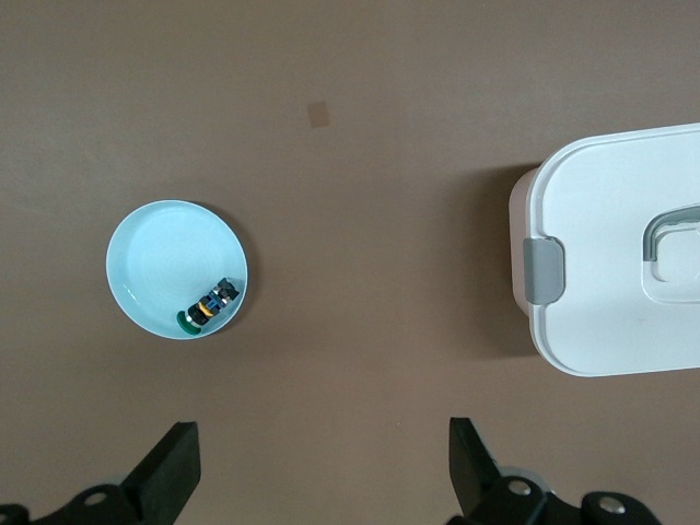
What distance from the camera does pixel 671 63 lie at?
514 millimetres

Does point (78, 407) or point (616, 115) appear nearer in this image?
point (616, 115)

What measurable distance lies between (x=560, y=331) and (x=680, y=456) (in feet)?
1.28

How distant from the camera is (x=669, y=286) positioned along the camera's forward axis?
0.41 metres

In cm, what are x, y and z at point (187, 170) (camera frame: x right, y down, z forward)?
(-21.4, -12.5, 54.5)

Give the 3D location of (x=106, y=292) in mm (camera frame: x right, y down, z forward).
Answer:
(-338, 35, 577)

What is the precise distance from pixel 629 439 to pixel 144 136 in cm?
78.6

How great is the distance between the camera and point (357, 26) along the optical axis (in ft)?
1.68

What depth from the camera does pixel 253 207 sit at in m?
0.55

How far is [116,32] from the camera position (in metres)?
0.52

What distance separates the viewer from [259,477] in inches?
24.60

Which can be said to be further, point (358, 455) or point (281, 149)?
point (358, 455)

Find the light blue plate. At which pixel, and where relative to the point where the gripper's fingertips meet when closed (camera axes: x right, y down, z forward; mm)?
(153, 256), offset (-257, -77, 400)

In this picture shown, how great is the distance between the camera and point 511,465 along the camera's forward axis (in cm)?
61.4

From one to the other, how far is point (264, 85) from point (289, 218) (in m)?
0.17

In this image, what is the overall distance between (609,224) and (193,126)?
487 mm

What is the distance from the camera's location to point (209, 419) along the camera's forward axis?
1.997ft

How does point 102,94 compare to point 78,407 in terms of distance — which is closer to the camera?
point 102,94

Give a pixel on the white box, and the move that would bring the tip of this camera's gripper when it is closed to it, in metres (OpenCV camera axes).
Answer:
[611,264], offset (0.260, -0.065, 0.242)
